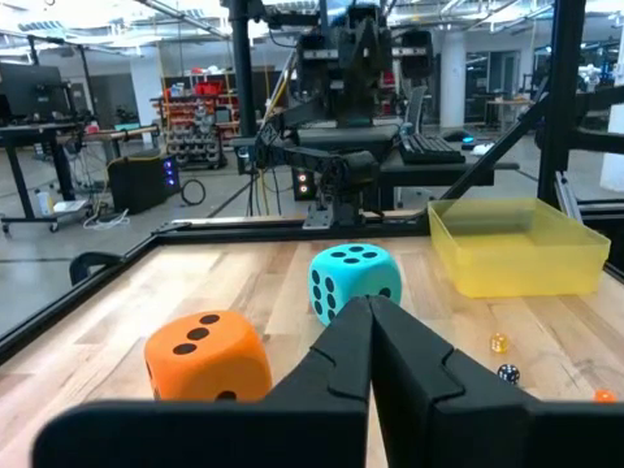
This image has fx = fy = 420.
Input: Can you tell how far the orange-red die at (209, 354) is from the camera?
Output: 0.30 m
Input: Looking at this photo, is the surface at (551, 285) or the surface at (105, 102) farther from where the picture was taken?
Output: the surface at (105, 102)
Input: Let me know the depth of the surface at (141, 204).
Output: 4.56 m
Input: What's the depth to the surface at (34, 213)?
Output: 4.52 m
